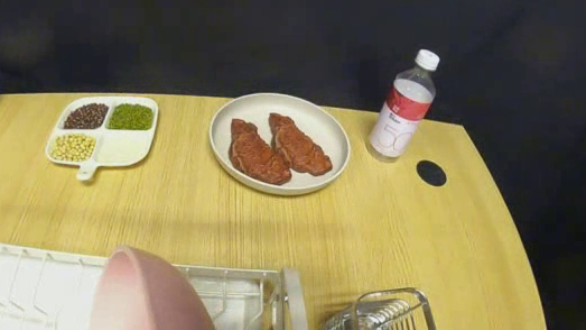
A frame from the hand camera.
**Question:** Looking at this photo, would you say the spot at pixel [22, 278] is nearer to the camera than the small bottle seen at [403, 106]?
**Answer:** yep

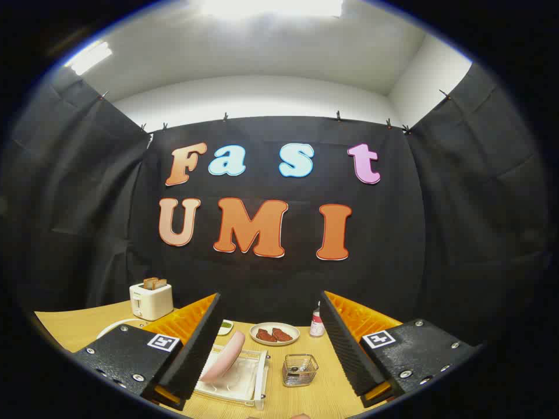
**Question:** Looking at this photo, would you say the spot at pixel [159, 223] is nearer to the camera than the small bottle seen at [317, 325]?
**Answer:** nope

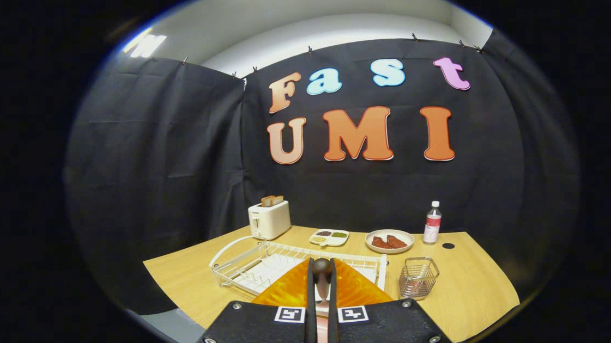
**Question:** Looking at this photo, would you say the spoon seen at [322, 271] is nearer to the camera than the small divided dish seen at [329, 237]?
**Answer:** yep

